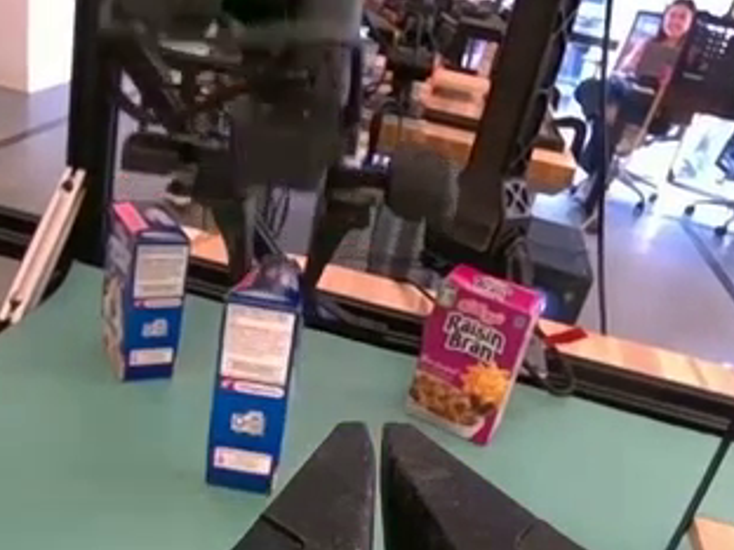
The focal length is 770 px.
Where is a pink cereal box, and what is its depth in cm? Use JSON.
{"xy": [481, 325], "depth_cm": 57.1}
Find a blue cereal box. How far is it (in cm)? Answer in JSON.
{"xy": [262, 313], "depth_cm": 43.2}
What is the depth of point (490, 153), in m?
0.617
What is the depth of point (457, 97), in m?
1.843
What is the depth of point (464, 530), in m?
0.072
